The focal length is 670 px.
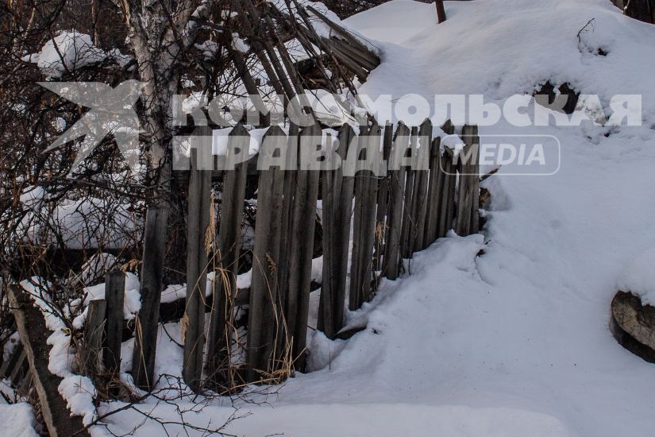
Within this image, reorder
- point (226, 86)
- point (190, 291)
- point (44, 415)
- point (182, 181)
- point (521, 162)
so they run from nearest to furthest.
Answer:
point (44, 415) → point (190, 291) → point (182, 181) → point (226, 86) → point (521, 162)

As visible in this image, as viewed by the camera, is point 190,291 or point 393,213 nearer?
point 190,291

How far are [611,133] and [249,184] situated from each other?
368 cm

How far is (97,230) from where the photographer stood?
4230 mm

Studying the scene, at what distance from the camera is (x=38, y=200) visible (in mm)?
3905

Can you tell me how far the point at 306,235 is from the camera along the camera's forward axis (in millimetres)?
3585

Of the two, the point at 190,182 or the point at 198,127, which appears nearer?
the point at 190,182

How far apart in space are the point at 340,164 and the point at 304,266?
1.96 feet

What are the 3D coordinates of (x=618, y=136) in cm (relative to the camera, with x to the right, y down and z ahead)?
(279, -80, 637)

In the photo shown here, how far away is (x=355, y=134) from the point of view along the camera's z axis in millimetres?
3786

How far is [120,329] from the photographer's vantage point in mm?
3122

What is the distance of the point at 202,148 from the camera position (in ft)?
10.1

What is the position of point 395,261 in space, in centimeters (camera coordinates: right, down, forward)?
(44, 26, 441)

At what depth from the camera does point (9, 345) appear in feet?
11.3

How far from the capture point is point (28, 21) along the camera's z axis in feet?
15.7

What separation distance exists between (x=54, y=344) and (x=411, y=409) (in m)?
1.60

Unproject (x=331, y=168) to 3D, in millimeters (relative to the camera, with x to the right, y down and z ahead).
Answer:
(21, -282, 3676)

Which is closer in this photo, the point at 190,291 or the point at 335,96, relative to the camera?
the point at 190,291

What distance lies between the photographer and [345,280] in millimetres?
4043

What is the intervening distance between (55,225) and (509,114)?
4496 mm

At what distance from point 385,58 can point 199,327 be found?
480 cm

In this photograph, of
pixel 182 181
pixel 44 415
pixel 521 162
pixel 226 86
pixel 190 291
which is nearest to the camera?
pixel 44 415

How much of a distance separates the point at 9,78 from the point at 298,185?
202 cm
